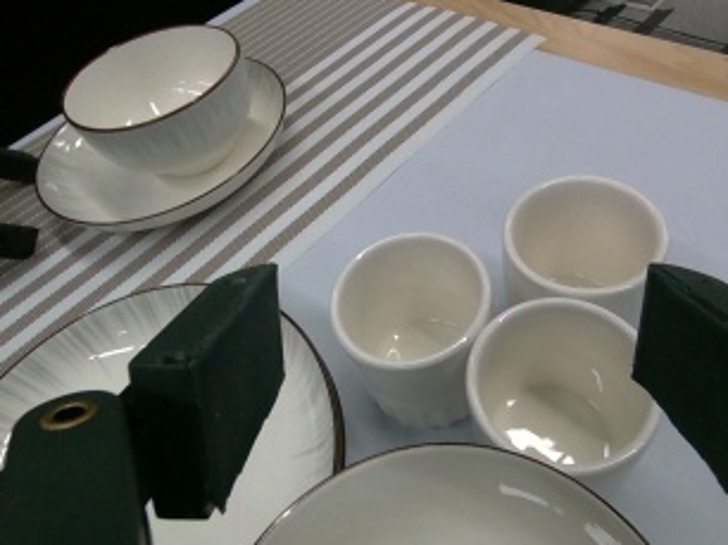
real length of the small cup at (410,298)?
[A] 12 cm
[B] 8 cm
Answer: B
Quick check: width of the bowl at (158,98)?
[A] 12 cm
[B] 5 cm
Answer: A
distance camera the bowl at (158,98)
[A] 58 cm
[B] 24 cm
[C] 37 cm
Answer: C
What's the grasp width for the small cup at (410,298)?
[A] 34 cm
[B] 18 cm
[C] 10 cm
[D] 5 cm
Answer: D
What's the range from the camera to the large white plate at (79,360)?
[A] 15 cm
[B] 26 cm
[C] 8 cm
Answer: B
